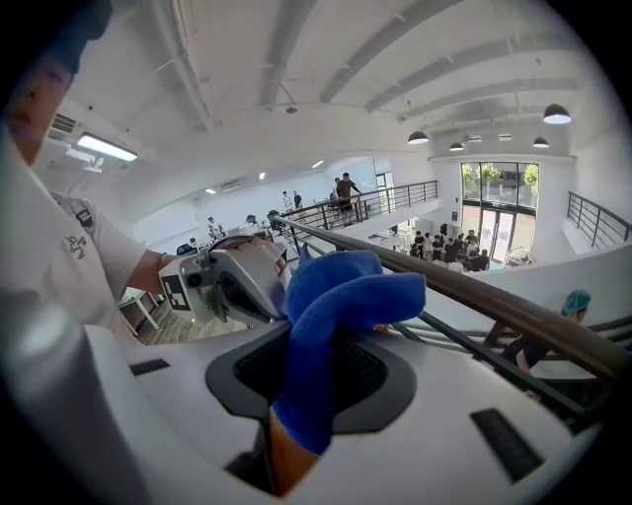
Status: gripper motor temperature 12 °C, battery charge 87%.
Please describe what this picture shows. The picture shows a wide-angle view of a bright white hall with railings, hanging lamps, a group of people near tall windows, and a blue item held beside a handrail in the foreground.
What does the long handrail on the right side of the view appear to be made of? The handrail appears to be made of wood.
For this image, is the camera closer to the surface at (264, 130) or not, when compared with the surface at (366, 227)? Reply YES or NO. YES
What is the distance between the camera and the surface at (346, 289)? Roughly is fine. approx. 9 cm
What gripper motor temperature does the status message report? The reported gripper motor temperature is 12 °C.
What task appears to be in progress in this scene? Someone appears to be wiping down a railing.
camera to the blue cloth at pixel (342, 296) distance pls
Roughly is fine. approx. 9 cm
Please tell me whether the surface at (423, 299) or the surface at (240, 169) is farther from the camera. the surface at (240, 169)
